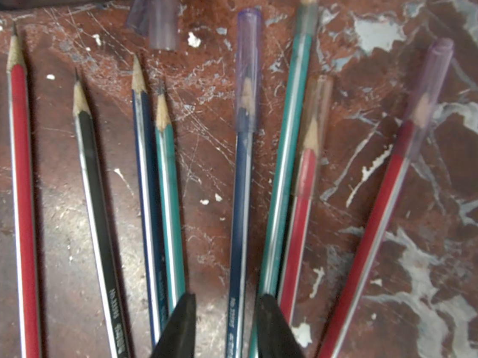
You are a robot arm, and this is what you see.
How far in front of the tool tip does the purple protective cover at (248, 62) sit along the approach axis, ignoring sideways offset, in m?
0.058 m
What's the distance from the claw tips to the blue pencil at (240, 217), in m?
0.034 m
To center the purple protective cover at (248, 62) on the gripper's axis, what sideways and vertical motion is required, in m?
right 0.009 m, then up 0.062 m
